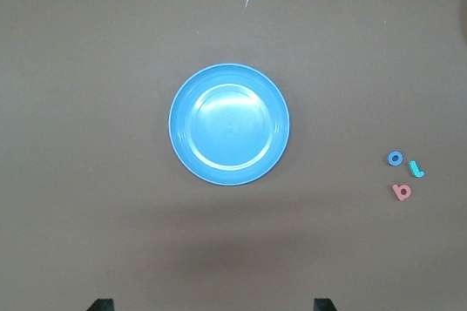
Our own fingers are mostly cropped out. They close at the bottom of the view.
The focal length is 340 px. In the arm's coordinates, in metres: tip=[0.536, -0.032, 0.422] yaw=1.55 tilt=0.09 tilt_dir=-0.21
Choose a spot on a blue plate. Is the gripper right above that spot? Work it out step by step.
Blue plate: at (230, 123)
Going straight down, the gripper lands at: (234, 170)
Offset right in the image ≈ -0.006 m
Offset up in the image ≈ 0.079 m
Image right, in the arm's axes = (cos(yaw), sin(yaw)) = (cos(1.55), sin(1.55)) = (0.021, 1.000)
Image up, in the arm's axes = (-sin(yaw), cos(yaw)) = (-1.000, 0.021)
Move = offset right × image right + offset up × image up = -0.006 × (0.021, 1.000) + 0.079 × (-1.000, 0.021) = (-0.079, -0.004) m
Goal = tip + move = (0.536, -0.032) + (-0.079, -0.004) = (0.457, -0.036) m
Distance to move = √((-0.079)² + (-0.004)²) = 0.079 m
Lined up (within 0.02 m)? 0.079 ≥ 0.02, so no
